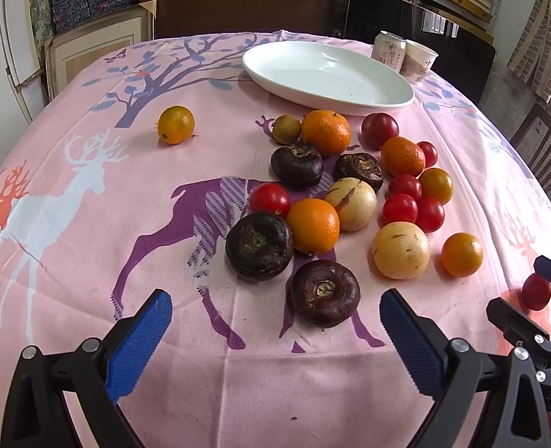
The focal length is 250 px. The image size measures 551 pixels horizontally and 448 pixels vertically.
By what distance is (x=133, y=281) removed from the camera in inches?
5.85

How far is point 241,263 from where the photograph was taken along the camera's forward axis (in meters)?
0.146

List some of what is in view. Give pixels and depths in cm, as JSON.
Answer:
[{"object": "lone small orange", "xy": [175, 124], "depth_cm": 20.9}, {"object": "pink deer tablecloth", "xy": [72, 280], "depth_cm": 14.0}, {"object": "empty white plate", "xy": [328, 75], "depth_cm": 34.9}]

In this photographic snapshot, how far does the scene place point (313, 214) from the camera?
0.507 feet

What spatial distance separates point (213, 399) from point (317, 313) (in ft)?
0.251

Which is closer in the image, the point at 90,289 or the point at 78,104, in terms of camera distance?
the point at 90,289

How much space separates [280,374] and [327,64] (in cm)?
45.1

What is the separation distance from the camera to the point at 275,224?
0.150 meters

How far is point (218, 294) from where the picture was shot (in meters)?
0.151

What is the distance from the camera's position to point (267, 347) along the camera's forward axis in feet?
0.440

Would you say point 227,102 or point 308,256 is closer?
point 308,256

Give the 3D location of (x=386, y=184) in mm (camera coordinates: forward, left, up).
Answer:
(220, -104, 37)

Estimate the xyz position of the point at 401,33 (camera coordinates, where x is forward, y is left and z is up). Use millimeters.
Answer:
(1782, -1273, 1907)

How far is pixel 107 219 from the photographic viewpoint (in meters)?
0.173

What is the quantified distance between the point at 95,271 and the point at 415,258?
0.721ft

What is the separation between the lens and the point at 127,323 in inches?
3.09

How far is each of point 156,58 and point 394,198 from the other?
486mm

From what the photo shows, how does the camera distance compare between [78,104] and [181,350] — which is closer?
[181,350]
